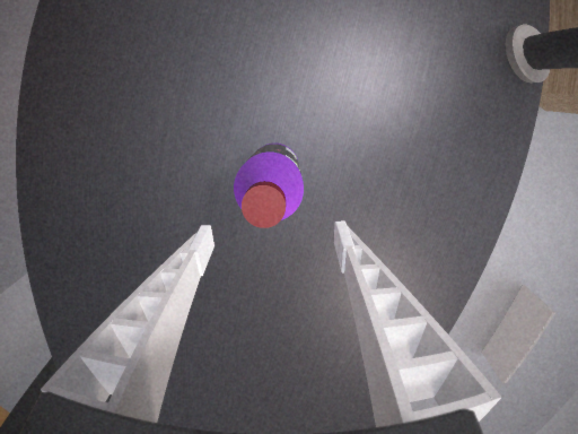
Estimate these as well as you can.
The estimated distance from the bottle seen at [266, 194] to the point at [533, 122] is forty-three centimetres.
From the lens, the bottle seen at [266, 194] is about nineteen centimetres away.
The camera sees the point at [405, 198] at a depth of thirty-six centimetres.
When the point at [49, 250] and the point at [325, 38] are compared by distance to the camera, the closer is the point at [325, 38].
The point at [265, 118] lies at roughly thirty-three centimetres from the camera.
The extra depth of the point at [221, 330] over the point at [105, 28] is fifteen centimetres.
